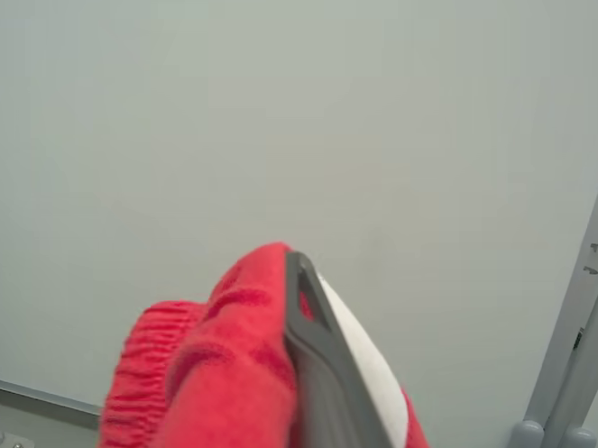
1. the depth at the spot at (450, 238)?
0.558 m.
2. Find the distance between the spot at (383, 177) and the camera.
0.548 m.
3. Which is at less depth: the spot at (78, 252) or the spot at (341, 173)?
The spot at (341, 173).
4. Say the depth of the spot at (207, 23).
0.526 m.
